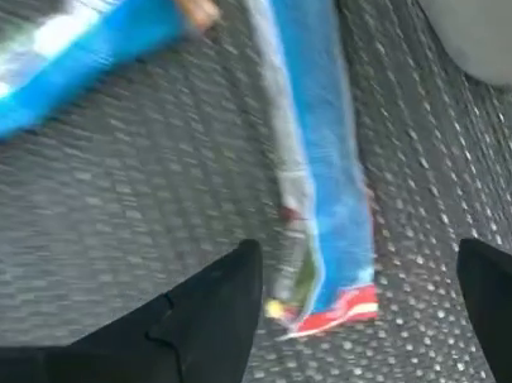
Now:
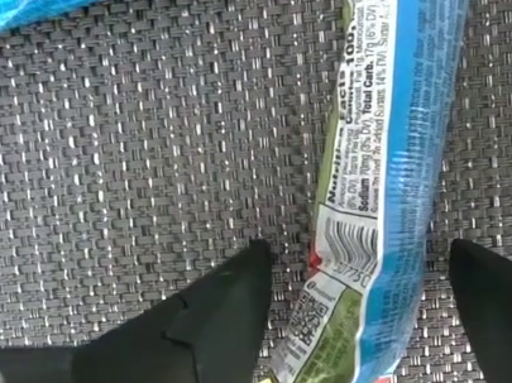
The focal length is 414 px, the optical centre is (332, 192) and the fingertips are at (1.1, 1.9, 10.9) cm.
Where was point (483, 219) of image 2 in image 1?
[408, 150]
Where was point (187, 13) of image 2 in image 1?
[159, 69]
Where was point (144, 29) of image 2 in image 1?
[135, 90]
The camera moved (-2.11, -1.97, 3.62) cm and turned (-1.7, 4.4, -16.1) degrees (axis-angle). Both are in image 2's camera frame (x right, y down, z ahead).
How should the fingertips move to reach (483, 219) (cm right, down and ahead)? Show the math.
Same point in image 1: (408, 150)
Lens distortion: small
With the camera's turn undone = (408, 150) rotated by (1.7, -4.4, 16.1) degrees = (386, 156)
Shift in x = 386 - 483 = -97 px
Pixels from centre = 386 - 332 = 54 px
Depth = (focal length * move right - pixels from centre * move ahead) / shift = (414 * (-2.11) - 54 * 3.62) / (-97) = (-873.54 - 195.48) / (-97) = -1069.02 / (-97) = 11.0 cm
Right of the camera = (x - centre x) * depth / focal length = (483 - 332) * 11.0 / 414 = 4.0 cm
Down from the camera = (y - centre y) * depth / focal length = (219 - 192) * 11.0 / 414 = 0.7 cm
Offset = (right, down, depth) - fingertips = (4.0, 0.7, 11.0) - (1.1, 1.9, 10.9) = (2.9, -1.2, 0.1) cm
Between the fingers? maybe
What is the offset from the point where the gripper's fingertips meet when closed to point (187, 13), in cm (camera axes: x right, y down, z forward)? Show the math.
Same point in image 1: (159, 69)
Lens distortion: small
With the camera's turn undone = (159, 69) rotated by (1.7, -4.4, 16.1) degrees = (164, 2)
Shift in x = 164 - 187 = -23 px
Pixels from centre = 164 - 332 = -168 px
Depth = (focal length * move right - pixels from centre * move ahead) / shift = (414 * (-2.11) - (-168) * 3.62) / (-23) = (-873.54 - (-608.16)) / (-23) = -265.38 / (-23) = 11.5 cm
Right of the camera = (x - centre x) * depth / focal length = (187 - 332) * 11.5 / 414 = -4.0 cm
Down from the camera = (y - centre y) * depth / focal length = (13 - 192) * 11.5 / 414 = -5.0 cm
Offset = (right, down, depth) - fingertips = (-4.0, -5.0, 11.5) - (1.1, 1.9, 10.9) = (-5.1, -6.9, 0.6) cm
Between the fingers? no
